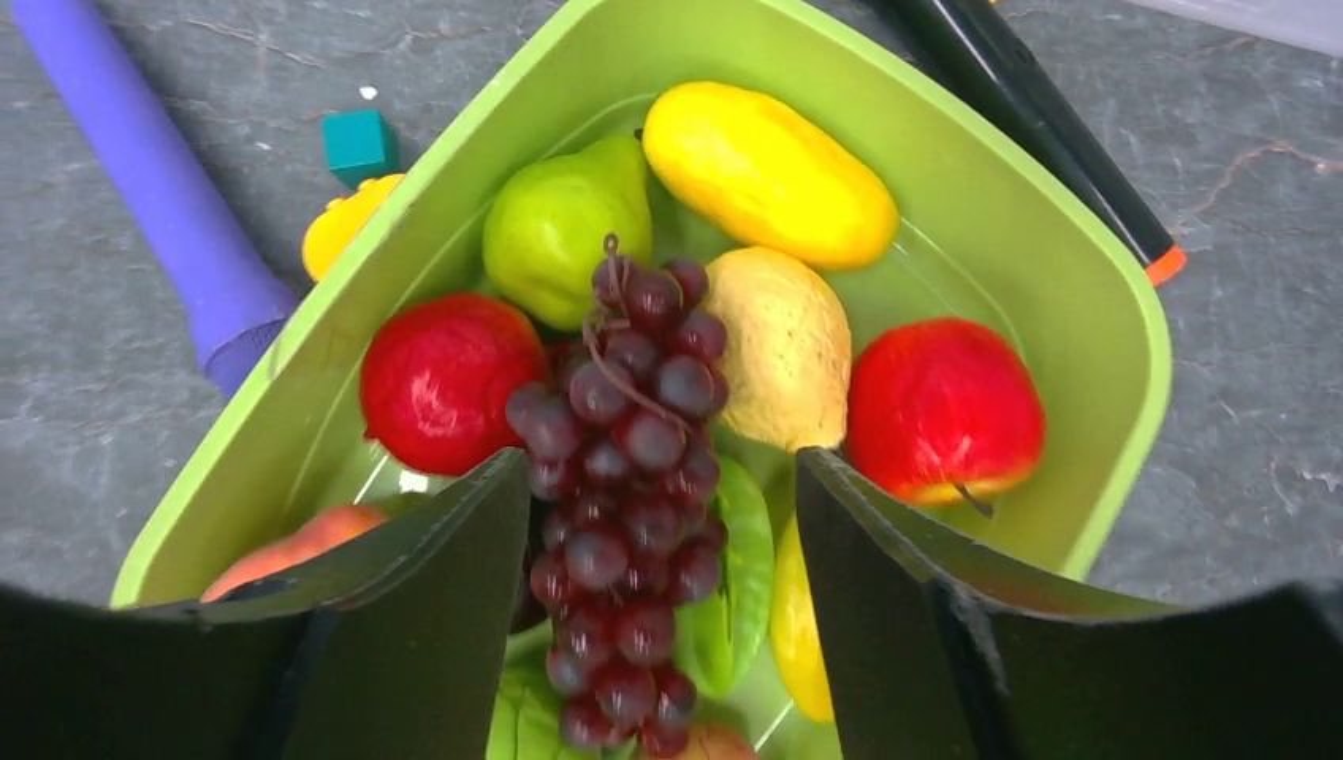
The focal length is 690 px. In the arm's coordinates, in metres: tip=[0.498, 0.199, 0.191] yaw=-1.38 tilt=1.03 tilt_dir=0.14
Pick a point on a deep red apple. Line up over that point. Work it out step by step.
Deep red apple: at (944, 444)
Where the gripper would land: (648, 468)
Gap right in the picture ≈ 0.114 m
Gap up in the picture ≈ 0.010 m
Picture right, in the arm's axes = (cos(yaw), sin(yaw)) = (cos(-1.38), sin(-1.38)) = (0.190, -0.982)
Picture up, in the arm's axes = (-sin(yaw), cos(yaw)) = (0.982, 0.190)
Move = gap right × picture right + gap up × picture up = 0.114 × (0.190, -0.982) + 0.010 × (0.982, 0.190) = (0.031, -0.110) m
Goal = tip + move = (0.498, 0.199) + (0.031, -0.110) = (0.529, 0.089) m
Length of the move = √(0.031² + (-0.110)²) = 0.114 m
Lined up already (within 0.02 m)? 0.114 ≥ 0.02, so no
